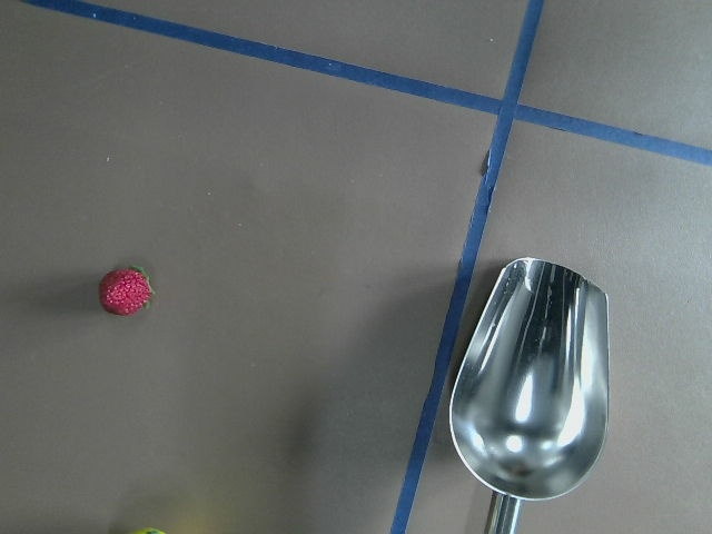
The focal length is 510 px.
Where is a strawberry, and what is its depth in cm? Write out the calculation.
Position in the image: (125, 288)
Edges: (120, 270), (131, 314)
Size in the image = √((131 - 120)² + (314 - 270)²) = 45 px
Physical size ≈ 3.1 cm
Distance from the camera = focal length · physical size / size in the image = 510 · 3.1 / 45 = 35.1 cm
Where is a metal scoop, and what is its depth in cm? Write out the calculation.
Position in the image: (530, 395)
Edges: (528, 258), (528, 498)
Size in the image = 498 - 258 = 240 px
Physical size ≈ 15.3 cm
Distance from the camera = focal length · physical size / size in the image = 510 · 15.3 / 240 = 32.5 cm
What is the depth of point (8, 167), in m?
0.360
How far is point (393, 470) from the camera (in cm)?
36.6
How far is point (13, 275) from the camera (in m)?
0.365
